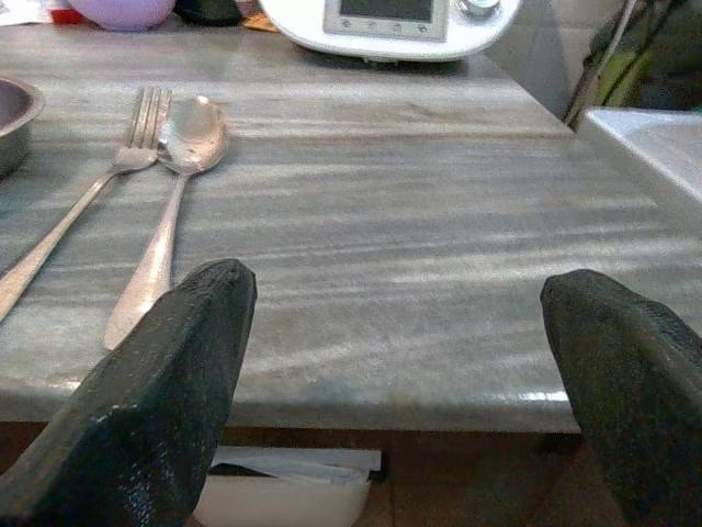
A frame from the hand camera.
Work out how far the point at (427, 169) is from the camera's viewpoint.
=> 11.4 inches
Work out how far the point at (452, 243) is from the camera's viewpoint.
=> 8.8 inches
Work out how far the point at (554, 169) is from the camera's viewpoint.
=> 11.9 inches
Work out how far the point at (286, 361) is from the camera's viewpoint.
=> 6.3 inches
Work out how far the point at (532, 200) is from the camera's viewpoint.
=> 10.4 inches
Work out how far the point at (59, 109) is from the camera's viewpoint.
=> 12.8 inches
